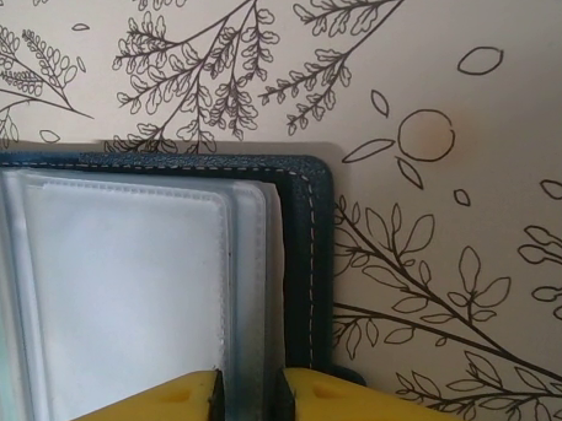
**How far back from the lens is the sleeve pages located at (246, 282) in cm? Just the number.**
9

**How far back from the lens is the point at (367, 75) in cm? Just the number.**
8

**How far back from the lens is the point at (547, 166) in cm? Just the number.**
8

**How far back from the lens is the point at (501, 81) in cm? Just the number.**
8

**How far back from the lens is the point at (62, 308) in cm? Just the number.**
11

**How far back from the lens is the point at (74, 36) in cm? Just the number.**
10

